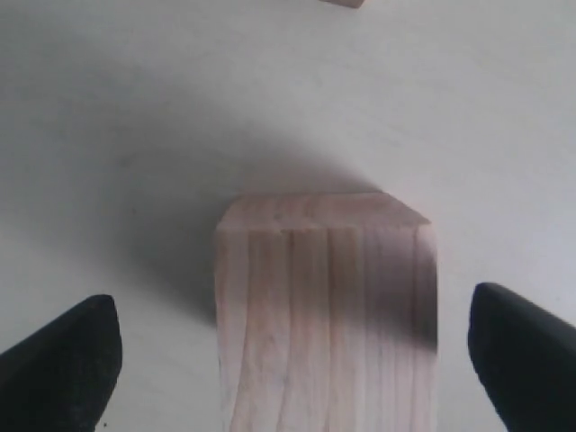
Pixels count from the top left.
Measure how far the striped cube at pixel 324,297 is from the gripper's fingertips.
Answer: 1.1 centimetres
